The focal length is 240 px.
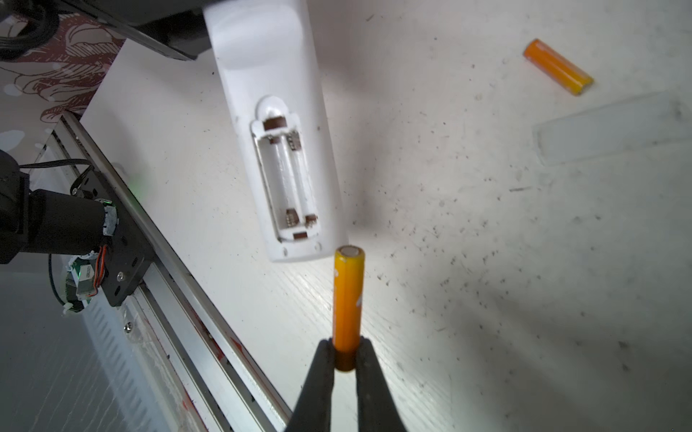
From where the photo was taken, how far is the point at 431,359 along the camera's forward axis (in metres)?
0.150

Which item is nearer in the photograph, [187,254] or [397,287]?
[397,287]

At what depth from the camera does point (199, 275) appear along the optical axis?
238 mm

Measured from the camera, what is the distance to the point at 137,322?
0.250 meters

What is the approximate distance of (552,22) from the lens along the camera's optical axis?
0.162 metres

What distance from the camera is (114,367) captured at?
0.251m

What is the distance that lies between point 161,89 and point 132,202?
5.96 inches

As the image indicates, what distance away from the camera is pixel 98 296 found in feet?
0.939

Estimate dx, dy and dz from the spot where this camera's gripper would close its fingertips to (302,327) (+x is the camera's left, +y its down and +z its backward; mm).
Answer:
(32, 32, -92)

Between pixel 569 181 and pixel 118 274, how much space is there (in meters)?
0.399

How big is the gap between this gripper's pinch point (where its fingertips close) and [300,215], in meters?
0.067

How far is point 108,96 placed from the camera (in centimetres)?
39.2

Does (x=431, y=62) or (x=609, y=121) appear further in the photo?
(x=431, y=62)

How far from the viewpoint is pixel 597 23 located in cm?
15.2

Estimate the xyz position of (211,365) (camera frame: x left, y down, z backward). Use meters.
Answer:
(0.116, 0.125, -0.210)

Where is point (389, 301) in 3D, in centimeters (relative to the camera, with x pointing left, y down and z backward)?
(-3.0, 5.7, -16.6)

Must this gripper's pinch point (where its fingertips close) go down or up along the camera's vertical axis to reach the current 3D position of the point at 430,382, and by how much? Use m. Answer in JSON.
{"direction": "down", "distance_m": 0.047}

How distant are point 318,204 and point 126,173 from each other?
34.8 centimetres

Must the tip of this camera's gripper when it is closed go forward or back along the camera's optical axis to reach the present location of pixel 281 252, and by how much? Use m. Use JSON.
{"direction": "forward", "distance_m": 0.038}

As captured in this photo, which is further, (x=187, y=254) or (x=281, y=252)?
(x=187, y=254)

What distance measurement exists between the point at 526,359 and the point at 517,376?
0.010m

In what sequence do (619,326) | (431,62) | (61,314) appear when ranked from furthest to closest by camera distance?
(61,314), (431,62), (619,326)

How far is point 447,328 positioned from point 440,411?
0.143 ft

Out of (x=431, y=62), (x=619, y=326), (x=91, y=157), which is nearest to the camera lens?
(x=619, y=326)

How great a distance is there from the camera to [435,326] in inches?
6.00

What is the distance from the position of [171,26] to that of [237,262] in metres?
0.166

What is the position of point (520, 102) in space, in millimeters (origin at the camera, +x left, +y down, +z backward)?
(-116, -68, -160)
